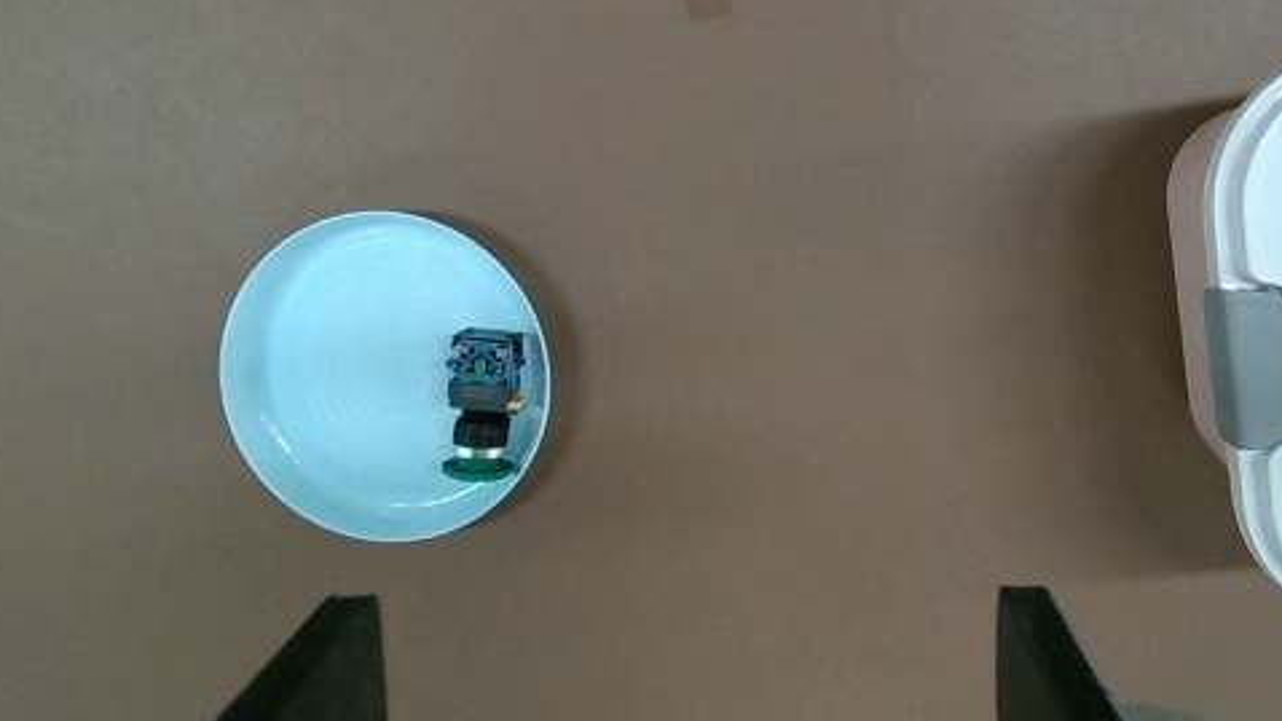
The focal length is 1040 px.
<question>depth of the light blue plate
Answer in a sentence.</question>
<answer>That's 58.3 cm.</answer>
<question>I'm about to grab the light blue plate. How wide is it? Tell me briefly.</question>
<answer>Around 18.4 cm across.</answer>
